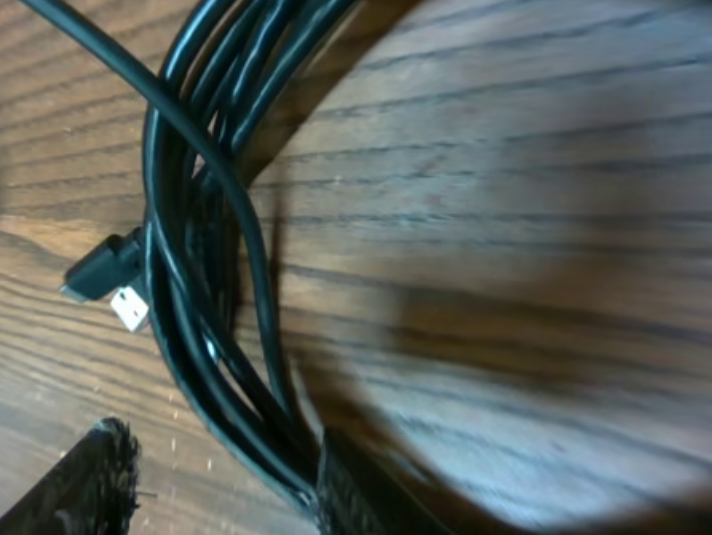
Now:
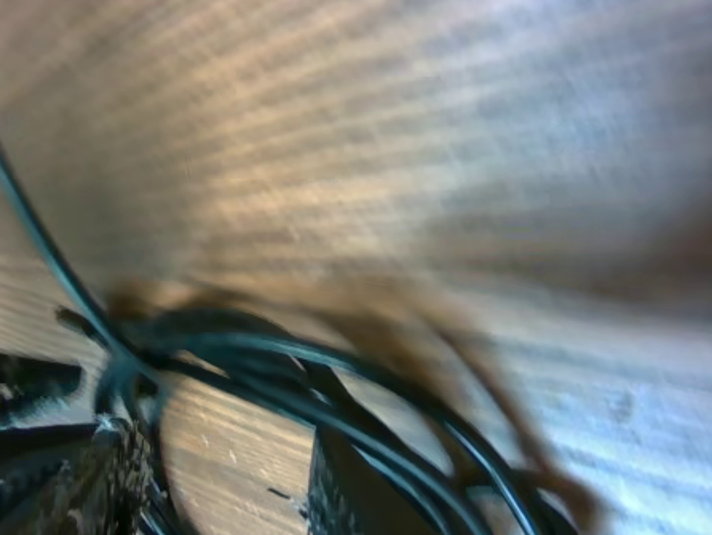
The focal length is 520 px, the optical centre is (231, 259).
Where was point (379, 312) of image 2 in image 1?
[448, 279]
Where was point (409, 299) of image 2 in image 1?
[492, 262]
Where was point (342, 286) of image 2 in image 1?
[401, 247]
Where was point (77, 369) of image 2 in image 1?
moved
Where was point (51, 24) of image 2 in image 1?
out of view
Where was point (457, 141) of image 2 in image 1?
[591, 61]
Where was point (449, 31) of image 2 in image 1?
out of view
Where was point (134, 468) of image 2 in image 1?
on the gripper
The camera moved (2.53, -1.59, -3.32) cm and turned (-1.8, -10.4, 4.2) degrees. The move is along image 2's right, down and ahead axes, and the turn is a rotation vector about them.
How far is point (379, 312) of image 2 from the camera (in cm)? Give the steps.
Same point in image 1: (448, 279)
Lens distortion: small
Corrected for the turn = (448, 279) rotated by (1.8, 10.4, -4.2) degrees = (570, 243)
Parallax in x = 570 - 379 = 191 px
Pixels from centre = 570 - 231 = 339 px
Depth = (focal length * move right - pixels from centre * move ahead) / parallax = (520 * 2.53 - 339 * (-3.32)) / 191 = (1315.6 - (-1125.48)) / 191 = 2441.08 / 191 = 12.8 cm
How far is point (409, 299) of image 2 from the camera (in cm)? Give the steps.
Same point in image 1: (492, 262)
Lens distortion: small
Corrected for the turn = (492, 262) rotated by (1.8, 10.4, -4.2) degrees = (623, 220)
Parallax in x = 623 - 409 = 214 px
Pixels from centre = 623 - 231 = 392 px
Depth = (focal length * move right - pixels from centre * move ahead) / parallax = (520 * 2.53 - 392 * (-3.32)) / 214 = (1315.6 - (-1301.44)) / 214 = 2617.04 / 214 = 12.2 cm
